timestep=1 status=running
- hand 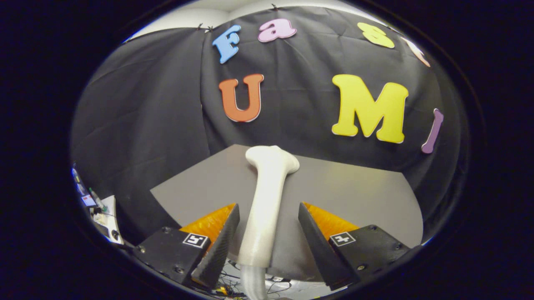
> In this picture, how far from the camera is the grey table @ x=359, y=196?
21.0cm
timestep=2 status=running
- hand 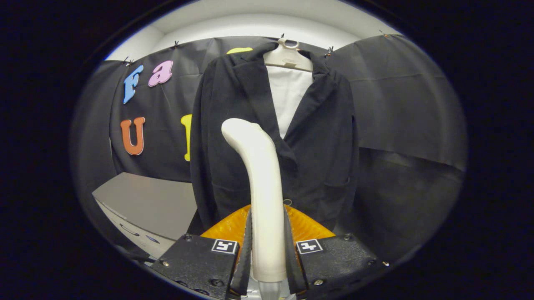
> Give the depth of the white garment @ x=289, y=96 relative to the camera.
27.5cm
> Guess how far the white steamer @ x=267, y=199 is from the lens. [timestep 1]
16.5cm
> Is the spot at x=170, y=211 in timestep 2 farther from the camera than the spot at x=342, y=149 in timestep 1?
no
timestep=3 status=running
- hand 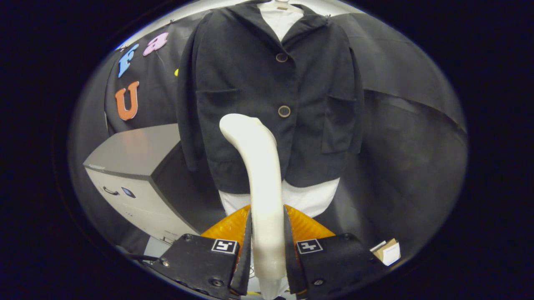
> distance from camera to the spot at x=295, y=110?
24.1cm
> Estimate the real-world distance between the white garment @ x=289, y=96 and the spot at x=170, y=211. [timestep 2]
49.6cm
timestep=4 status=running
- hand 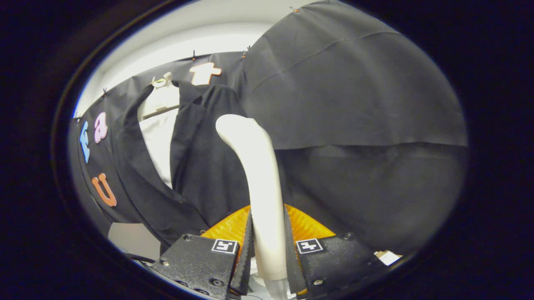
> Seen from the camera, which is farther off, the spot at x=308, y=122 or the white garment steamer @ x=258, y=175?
the spot at x=308, y=122
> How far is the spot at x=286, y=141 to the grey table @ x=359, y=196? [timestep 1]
51.8cm
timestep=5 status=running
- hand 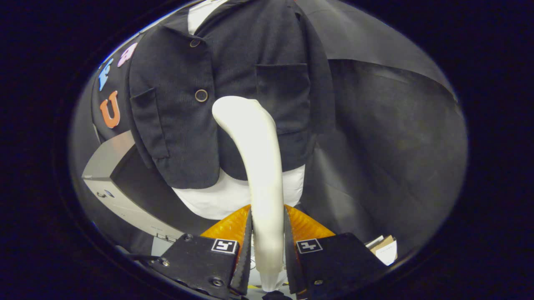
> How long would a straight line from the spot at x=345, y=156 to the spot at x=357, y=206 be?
30.8cm
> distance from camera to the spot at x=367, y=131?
37.6cm
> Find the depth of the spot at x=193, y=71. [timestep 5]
11.5cm
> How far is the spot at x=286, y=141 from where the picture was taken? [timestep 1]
69.2cm
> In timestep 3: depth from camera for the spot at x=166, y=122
62.4cm
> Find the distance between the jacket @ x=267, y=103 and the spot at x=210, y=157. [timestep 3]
16.4cm
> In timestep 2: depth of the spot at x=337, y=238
6.0cm
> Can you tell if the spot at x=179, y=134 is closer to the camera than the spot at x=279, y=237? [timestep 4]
no
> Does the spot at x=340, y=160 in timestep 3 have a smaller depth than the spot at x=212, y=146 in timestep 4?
no
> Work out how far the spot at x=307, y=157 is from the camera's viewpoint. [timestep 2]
28.7cm
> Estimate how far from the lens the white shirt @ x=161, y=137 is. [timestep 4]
20.3cm
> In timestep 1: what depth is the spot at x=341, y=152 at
58.3cm
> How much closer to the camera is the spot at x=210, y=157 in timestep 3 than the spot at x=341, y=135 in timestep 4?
10.2cm
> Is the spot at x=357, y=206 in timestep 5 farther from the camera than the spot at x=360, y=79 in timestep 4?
yes
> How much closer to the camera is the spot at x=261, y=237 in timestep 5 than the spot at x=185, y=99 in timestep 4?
13.2cm
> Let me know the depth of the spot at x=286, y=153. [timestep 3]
27.7cm
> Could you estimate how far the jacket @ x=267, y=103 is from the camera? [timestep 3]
23.0cm
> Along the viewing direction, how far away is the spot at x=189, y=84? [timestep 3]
20.6cm
